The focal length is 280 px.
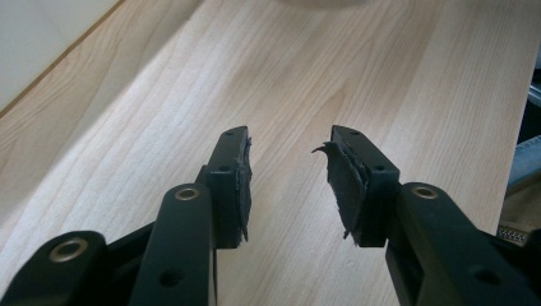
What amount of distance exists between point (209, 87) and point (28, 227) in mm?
117

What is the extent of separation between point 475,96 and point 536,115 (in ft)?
0.55

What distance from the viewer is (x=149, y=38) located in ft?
0.57

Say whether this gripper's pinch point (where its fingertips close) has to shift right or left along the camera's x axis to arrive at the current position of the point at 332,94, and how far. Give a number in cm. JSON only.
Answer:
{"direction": "right", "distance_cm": 3.1}

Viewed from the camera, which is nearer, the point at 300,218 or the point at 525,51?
the point at 300,218

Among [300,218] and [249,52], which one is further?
[249,52]

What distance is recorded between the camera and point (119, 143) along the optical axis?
0.15 metres

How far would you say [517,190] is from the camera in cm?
25.6

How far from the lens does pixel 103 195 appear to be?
0.14 metres

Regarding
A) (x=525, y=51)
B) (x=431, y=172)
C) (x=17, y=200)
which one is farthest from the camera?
(x=525, y=51)

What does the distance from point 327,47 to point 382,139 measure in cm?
7.4

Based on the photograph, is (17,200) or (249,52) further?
(249,52)

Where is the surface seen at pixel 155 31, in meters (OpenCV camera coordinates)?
(-0.075, -0.079, 0.178)

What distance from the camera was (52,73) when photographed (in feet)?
0.52

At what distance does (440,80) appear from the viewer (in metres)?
0.20

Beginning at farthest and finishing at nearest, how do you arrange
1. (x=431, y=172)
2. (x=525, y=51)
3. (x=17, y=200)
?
(x=525, y=51)
(x=431, y=172)
(x=17, y=200)

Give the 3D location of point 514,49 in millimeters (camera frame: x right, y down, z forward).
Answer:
(193, -82, 217)

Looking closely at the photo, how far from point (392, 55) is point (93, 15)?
0.20 metres

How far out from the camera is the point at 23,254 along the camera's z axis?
0.425 ft

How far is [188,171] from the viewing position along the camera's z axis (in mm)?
152

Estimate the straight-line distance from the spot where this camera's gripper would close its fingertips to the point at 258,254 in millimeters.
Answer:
57

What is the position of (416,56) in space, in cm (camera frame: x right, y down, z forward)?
(10.7, -7.0, 20.1)

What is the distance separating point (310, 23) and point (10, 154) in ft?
0.64

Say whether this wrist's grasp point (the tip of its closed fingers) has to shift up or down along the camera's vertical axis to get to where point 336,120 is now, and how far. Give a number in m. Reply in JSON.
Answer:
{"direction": "up", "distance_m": 0.028}

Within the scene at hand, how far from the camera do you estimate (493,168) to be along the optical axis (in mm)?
179

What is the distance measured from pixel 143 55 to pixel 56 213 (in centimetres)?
10.1

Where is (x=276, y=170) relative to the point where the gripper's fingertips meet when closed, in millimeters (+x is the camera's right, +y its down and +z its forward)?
(-6, 2, 46)
